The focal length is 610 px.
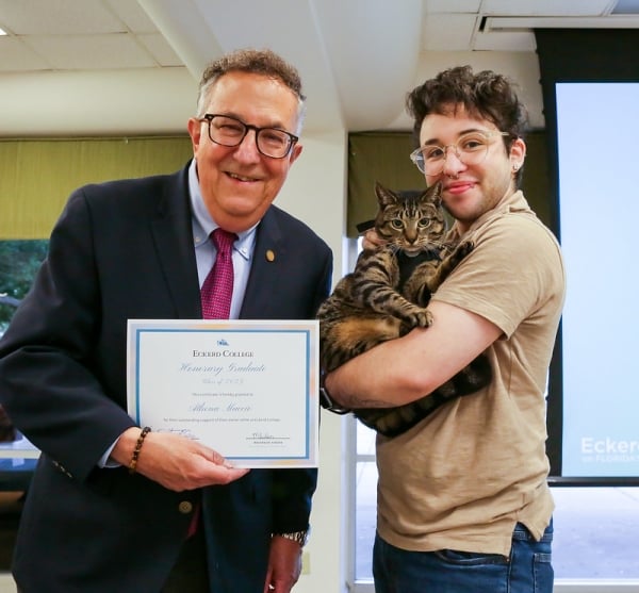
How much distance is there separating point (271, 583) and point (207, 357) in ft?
2.06

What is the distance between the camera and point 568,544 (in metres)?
4.05

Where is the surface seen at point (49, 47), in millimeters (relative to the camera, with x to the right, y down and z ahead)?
(-1476, -1363, 3344)

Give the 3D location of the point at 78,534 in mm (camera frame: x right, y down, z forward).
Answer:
(-430, 425, 1091)

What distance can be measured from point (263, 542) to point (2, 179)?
3.59m

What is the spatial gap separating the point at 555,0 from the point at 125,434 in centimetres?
291

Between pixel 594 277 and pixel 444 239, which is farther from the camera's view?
pixel 594 277

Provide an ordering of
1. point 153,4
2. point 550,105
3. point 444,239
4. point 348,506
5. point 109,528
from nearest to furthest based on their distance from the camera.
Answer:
1. point 109,528
2. point 444,239
3. point 153,4
4. point 550,105
5. point 348,506

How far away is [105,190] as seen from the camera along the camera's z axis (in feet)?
3.88

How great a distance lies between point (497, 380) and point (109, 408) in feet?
2.31

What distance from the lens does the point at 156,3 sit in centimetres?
235

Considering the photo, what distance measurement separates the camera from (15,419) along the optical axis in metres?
1.08

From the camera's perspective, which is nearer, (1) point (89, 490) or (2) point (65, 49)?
(1) point (89, 490)

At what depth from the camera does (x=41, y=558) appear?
3.60 feet

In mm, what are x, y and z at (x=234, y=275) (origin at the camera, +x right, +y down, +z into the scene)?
(-170, -43, 1228)

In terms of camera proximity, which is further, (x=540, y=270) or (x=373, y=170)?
(x=373, y=170)

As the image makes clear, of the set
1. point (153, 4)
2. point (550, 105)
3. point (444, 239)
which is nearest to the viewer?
point (444, 239)

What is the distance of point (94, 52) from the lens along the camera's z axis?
3396 millimetres

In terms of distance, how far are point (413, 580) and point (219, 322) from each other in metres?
0.62

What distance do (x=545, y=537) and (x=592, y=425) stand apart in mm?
2278

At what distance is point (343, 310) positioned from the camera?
53.8 inches

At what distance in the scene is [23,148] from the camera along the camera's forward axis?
398cm

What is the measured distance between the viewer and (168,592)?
113cm
